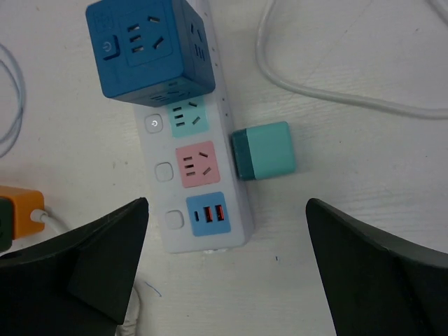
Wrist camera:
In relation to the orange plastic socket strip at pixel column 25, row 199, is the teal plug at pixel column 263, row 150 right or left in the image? right
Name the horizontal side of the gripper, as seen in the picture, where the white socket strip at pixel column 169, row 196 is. left
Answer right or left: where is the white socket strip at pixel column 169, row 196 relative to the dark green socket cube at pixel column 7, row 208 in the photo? right
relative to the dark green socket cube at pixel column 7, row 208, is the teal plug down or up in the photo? up
